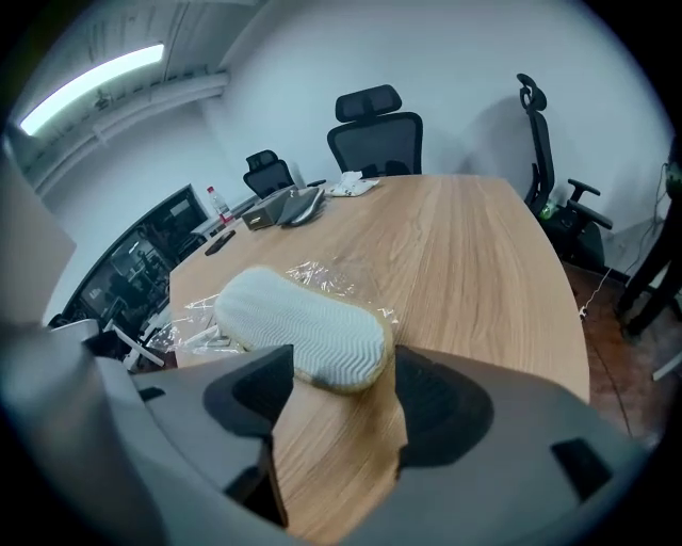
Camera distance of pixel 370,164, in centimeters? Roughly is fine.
82 cm.
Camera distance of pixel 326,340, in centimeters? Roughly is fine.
13 cm.
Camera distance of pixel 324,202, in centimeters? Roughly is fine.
51 cm.
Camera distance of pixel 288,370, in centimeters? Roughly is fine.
8 cm.
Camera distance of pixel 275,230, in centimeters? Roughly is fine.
45 cm.
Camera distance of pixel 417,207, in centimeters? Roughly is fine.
32 cm.
